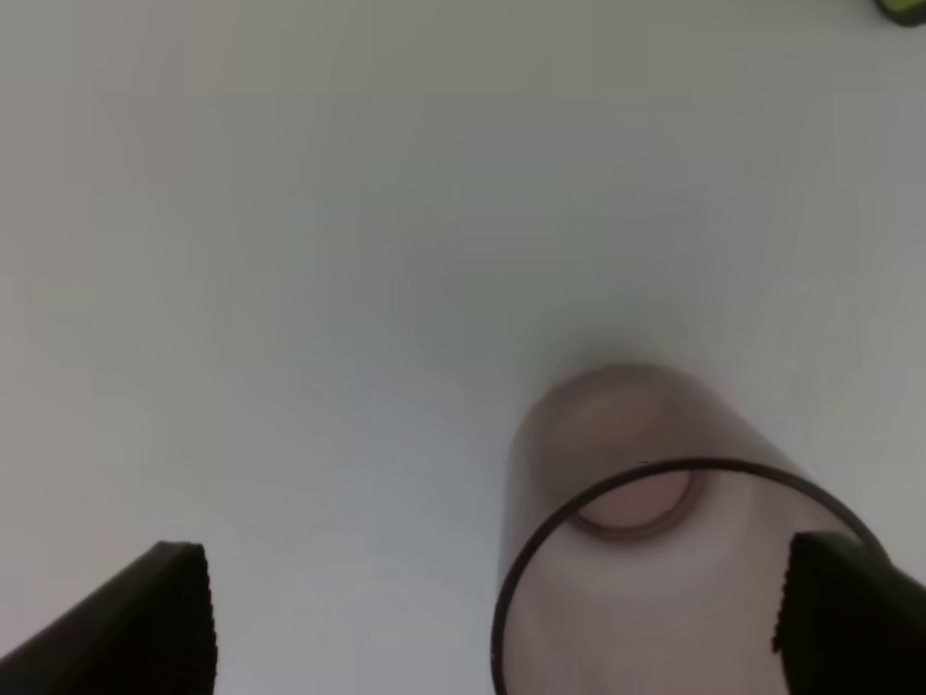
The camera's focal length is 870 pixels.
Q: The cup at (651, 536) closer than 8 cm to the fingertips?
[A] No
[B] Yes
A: [A]
